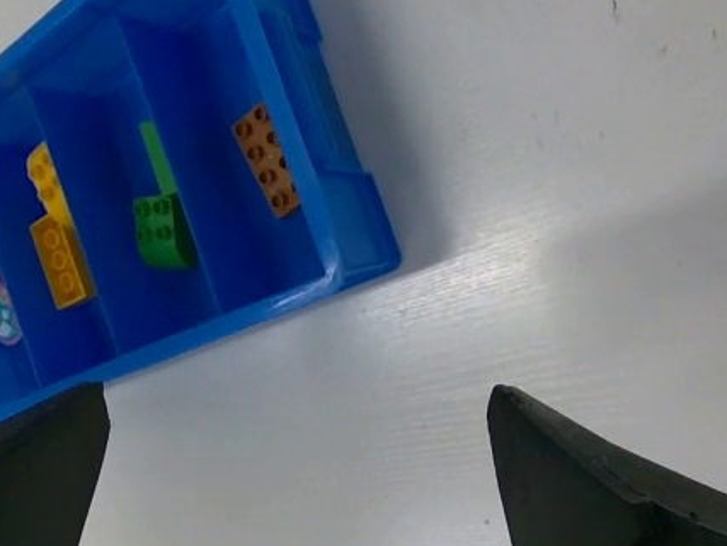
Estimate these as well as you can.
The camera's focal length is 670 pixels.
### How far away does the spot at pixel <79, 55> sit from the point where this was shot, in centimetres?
38.9

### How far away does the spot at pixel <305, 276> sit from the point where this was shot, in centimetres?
39.4

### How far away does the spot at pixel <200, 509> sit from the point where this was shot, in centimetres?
45.6

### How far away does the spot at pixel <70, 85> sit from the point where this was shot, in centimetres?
42.0

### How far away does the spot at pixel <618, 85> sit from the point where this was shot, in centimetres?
32.0

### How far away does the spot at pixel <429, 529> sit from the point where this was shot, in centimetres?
38.2

